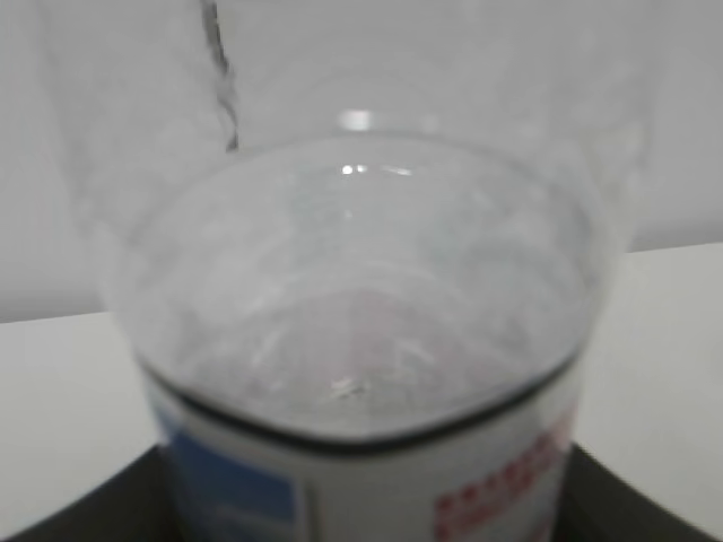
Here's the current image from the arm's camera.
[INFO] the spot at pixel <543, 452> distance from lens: 88 millimeters.
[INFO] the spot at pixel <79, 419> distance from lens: 267 millimeters.
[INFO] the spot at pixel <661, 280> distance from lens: 349 millimeters.
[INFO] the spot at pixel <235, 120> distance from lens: 319 millimeters.
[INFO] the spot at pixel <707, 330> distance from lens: 302 millimeters.
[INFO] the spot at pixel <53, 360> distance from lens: 308 millimeters.
